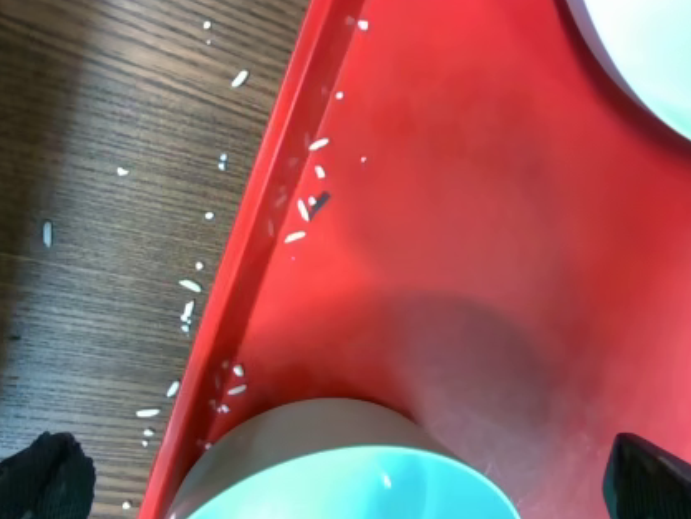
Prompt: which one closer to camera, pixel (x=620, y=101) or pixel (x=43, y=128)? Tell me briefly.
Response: Comparing how far pixel (x=620, y=101) and pixel (x=43, y=128) are from the camera, the nearer is pixel (x=43, y=128).

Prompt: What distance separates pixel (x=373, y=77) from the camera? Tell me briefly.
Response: In this image, the depth of pixel (x=373, y=77) is roughly 154 millimeters.

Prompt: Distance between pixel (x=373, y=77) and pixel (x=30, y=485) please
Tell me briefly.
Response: Between pixel (x=373, y=77) and pixel (x=30, y=485), the distance is 126 millimeters.

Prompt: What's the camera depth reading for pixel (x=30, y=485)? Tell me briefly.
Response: Seen from the camera, pixel (x=30, y=485) lies at a depth of 78 millimeters.

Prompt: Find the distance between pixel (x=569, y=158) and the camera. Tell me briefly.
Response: The camera sees pixel (x=569, y=158) at a depth of 175 millimeters.

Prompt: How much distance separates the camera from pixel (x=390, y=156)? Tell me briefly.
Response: The distance from the camera to pixel (x=390, y=156) is 161 millimeters.

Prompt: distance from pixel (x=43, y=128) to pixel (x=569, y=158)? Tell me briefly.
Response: The direct distance between pixel (x=43, y=128) and pixel (x=569, y=158) works out to 156 millimeters.

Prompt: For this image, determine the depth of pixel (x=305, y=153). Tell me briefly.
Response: The camera sees pixel (x=305, y=153) at a depth of 155 millimeters.

